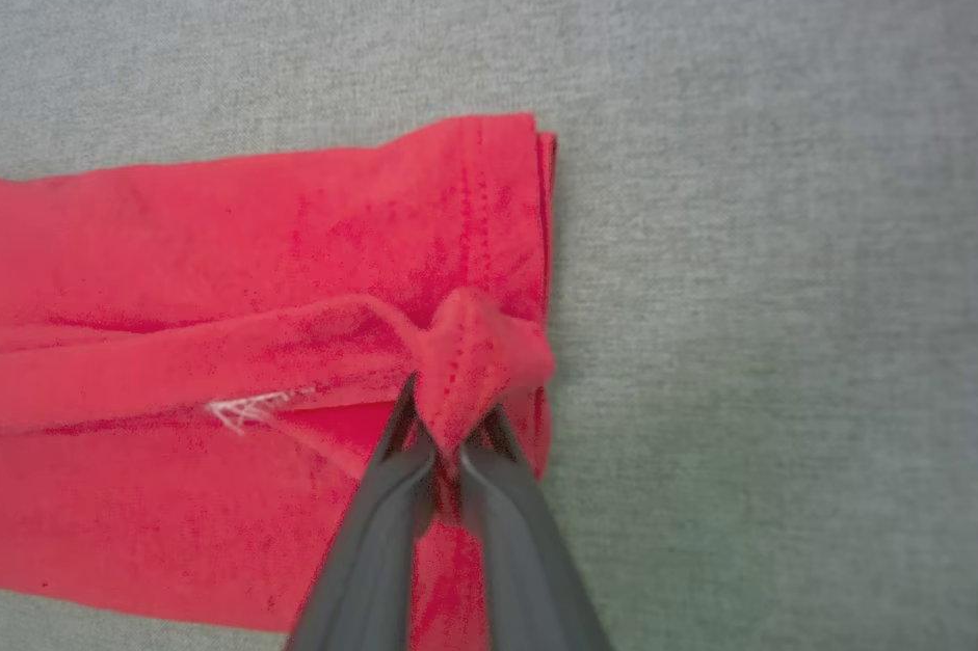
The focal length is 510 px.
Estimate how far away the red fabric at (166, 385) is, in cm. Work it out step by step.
True span ≈ 13.1 cm
Edge pixels: (166, 166), (166, 617)
Apparent span = 617 - 166 = 451 px
Distance = focal length × true span / apparent span = 510 × 13.1 / 451 = 14.8 cm
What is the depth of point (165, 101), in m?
0.158
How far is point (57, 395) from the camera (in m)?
0.144
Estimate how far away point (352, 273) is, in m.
0.127
